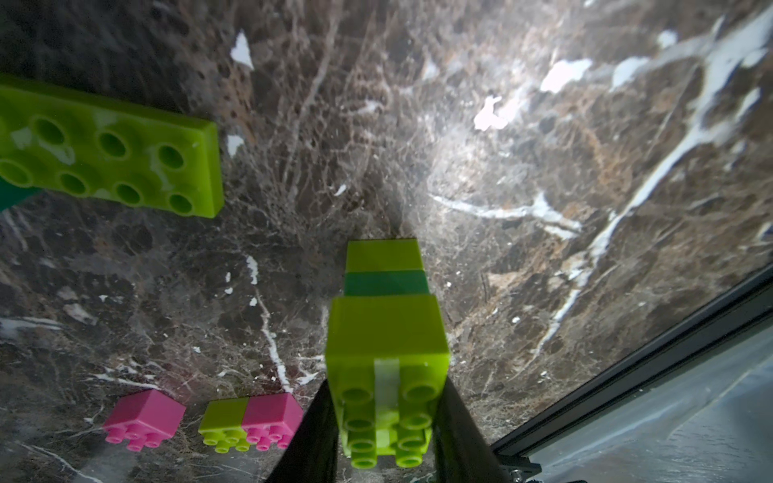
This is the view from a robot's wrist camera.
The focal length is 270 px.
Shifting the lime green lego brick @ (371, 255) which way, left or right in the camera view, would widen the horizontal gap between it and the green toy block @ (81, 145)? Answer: right
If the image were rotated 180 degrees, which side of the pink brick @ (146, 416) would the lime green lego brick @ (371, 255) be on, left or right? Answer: left
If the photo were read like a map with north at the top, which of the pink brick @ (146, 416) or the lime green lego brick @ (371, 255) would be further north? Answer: the lime green lego brick
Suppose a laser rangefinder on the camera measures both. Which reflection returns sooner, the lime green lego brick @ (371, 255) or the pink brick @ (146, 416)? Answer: the lime green lego brick
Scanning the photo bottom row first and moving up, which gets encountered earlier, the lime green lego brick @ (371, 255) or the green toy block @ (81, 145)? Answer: the lime green lego brick
